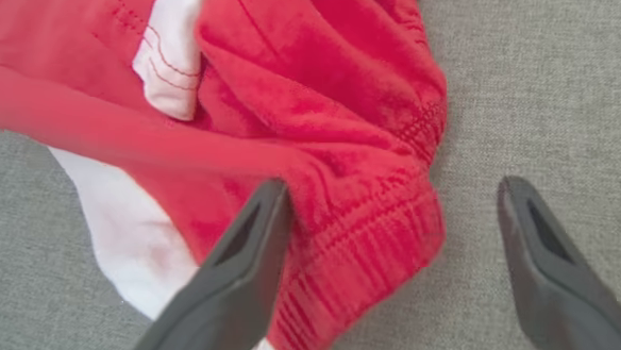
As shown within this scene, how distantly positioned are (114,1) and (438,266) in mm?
146

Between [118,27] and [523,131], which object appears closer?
[523,131]

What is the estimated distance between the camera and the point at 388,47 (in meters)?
0.140

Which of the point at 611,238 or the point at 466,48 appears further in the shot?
the point at 466,48

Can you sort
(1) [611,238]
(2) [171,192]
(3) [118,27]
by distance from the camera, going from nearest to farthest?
(1) [611,238], (2) [171,192], (3) [118,27]

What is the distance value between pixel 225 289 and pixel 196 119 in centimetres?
9.7

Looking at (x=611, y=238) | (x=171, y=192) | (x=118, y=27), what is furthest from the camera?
(x=118, y=27)

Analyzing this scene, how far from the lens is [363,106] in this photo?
13.8cm

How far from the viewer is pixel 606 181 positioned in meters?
0.135

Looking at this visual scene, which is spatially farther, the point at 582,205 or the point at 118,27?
the point at 118,27

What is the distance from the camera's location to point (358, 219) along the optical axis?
11.6 centimetres

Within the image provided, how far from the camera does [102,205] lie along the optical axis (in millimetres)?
189

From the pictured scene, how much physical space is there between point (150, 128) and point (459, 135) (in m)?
0.092

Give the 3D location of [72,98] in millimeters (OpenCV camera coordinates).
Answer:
(-77, -25, 186)

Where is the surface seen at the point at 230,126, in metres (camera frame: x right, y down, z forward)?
(-0.022, -0.014, 0.151)

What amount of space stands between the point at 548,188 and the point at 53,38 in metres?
0.185

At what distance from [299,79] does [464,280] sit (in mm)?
70

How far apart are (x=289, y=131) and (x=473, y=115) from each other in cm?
6.4

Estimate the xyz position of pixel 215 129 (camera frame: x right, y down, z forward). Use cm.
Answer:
(-2.7, -1.3, 15.8)

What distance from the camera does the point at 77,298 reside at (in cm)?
19.3

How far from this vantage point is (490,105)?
0.520 ft

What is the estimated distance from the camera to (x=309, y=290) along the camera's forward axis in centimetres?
11.6

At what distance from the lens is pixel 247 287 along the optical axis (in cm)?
8.5
